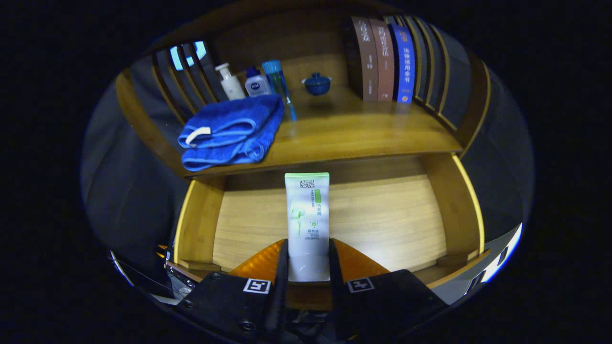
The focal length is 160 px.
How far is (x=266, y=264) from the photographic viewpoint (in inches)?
3.62

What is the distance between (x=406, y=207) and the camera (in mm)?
259

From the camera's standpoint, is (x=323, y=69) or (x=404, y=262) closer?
(x=404, y=262)

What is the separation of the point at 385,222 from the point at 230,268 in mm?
326

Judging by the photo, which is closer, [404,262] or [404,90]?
[404,262]

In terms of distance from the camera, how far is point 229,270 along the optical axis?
0.782ft

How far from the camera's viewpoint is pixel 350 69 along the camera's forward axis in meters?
0.31

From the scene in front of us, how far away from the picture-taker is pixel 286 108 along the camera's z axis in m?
0.33

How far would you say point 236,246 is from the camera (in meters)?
0.27

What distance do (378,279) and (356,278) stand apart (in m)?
0.01

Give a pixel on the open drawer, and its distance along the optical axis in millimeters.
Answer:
[382, 210], 268 millimeters

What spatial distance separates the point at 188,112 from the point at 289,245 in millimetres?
370

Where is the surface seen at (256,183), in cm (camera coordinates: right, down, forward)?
(-12.4, 1.5, 35.7)

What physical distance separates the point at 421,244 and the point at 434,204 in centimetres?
10.0

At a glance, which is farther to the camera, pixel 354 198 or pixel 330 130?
pixel 354 198

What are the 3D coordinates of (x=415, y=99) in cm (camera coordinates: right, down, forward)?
(25.9, -22.2, 26.6)

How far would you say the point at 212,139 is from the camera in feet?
0.71

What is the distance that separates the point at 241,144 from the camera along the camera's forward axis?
218mm
